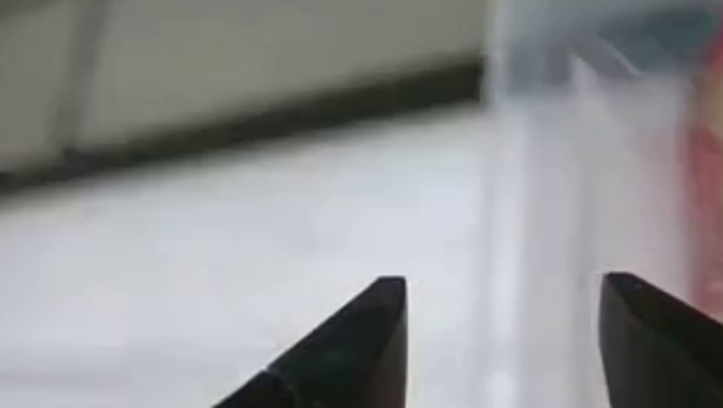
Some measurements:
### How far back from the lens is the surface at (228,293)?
42.0 centimetres

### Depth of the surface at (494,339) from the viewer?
32.2 centimetres

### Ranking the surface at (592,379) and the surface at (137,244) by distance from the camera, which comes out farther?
the surface at (137,244)

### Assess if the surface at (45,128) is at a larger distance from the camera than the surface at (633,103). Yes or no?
yes

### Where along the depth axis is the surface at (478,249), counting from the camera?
34.0 centimetres

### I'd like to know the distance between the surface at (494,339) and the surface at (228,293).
16.3 centimetres

